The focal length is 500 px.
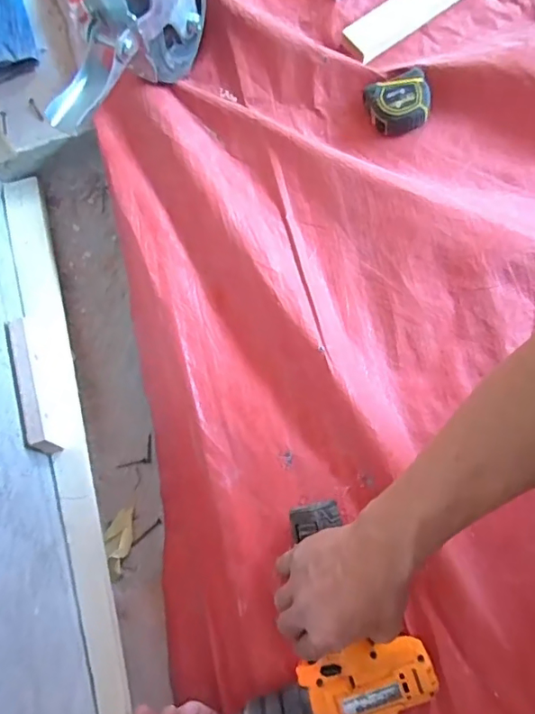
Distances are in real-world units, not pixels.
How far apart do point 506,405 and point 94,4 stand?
562 millimetres

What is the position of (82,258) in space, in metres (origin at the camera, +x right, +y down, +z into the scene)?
(-0.245, -0.131, 0.679)

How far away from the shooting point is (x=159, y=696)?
51.1 centimetres

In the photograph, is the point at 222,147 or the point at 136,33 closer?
the point at 136,33

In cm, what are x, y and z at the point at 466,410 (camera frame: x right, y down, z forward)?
(14.6, 4.0, 36.5)

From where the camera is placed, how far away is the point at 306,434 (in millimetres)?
544

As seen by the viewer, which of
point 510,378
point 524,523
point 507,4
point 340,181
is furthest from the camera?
point 507,4

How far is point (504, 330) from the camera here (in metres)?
0.554

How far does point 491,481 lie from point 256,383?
10.83 inches

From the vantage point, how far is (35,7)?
28.29 inches

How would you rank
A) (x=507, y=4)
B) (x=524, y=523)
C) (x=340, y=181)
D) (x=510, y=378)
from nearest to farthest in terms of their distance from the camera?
(x=510, y=378)
(x=524, y=523)
(x=340, y=181)
(x=507, y=4)

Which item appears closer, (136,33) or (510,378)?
(510,378)

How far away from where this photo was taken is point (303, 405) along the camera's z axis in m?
0.550

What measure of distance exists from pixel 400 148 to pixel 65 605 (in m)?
0.638

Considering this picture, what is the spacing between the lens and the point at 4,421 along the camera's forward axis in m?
0.504

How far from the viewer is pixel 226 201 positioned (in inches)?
23.34

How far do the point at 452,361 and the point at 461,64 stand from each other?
0.364 meters

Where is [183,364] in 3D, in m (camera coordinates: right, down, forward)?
(-0.093, 0.009, 0.564)

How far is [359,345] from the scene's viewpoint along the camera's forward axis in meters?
0.563

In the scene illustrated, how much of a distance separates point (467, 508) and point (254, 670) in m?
0.285

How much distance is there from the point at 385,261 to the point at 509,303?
0.472ft

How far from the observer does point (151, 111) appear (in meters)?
0.629

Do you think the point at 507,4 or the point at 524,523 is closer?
the point at 524,523
